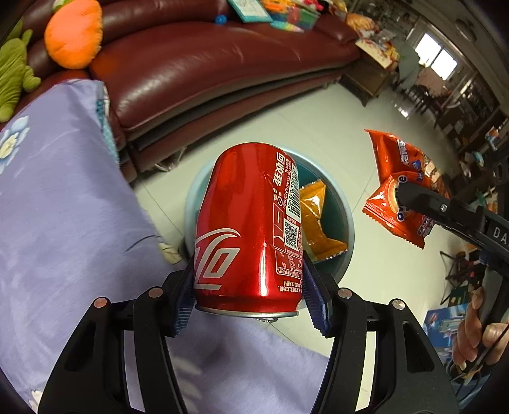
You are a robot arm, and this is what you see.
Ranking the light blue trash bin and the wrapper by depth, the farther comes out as the light blue trash bin.
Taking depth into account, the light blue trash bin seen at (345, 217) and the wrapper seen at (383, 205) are 16 centimetres apart.
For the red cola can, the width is 6 centimetres.
